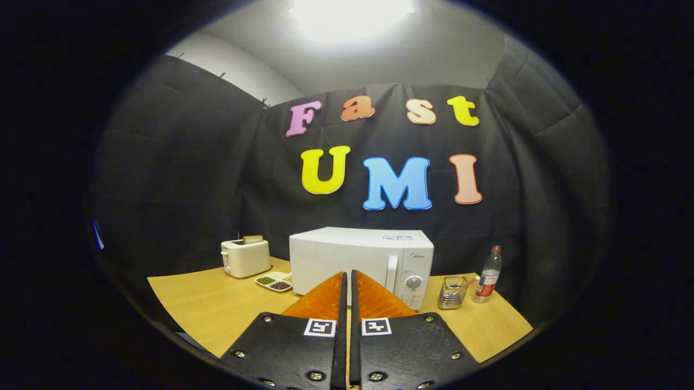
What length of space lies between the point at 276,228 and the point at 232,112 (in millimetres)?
1040

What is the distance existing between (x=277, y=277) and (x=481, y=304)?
2.471 feet

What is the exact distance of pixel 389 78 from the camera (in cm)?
187.0

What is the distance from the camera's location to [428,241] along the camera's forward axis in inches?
17.27

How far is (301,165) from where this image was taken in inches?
41.10

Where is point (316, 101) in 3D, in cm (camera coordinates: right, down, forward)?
(-27.3, -85.5, 110.2)

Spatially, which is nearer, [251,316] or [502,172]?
[251,316]

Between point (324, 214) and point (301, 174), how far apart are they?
322 mm

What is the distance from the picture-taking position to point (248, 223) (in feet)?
3.432

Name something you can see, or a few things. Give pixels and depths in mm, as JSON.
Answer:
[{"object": "microwave", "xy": [360, 260], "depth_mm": 425}, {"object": "food tray", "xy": [275, 282], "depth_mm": 566}, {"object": "metal holder", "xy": [452, 292], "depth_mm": 380}, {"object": "toaster", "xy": [245, 257], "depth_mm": 593}]

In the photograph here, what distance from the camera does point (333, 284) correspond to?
12.1cm

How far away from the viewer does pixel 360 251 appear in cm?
42.5

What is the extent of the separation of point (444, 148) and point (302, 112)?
0.998 m

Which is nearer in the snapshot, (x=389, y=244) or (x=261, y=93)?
(x=389, y=244)

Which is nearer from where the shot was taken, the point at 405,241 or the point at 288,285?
the point at 405,241

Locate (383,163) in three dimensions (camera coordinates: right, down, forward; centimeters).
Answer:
(16.1, -23.4, 91.0)

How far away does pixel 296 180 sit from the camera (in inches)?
40.72

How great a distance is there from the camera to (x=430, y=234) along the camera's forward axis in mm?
798
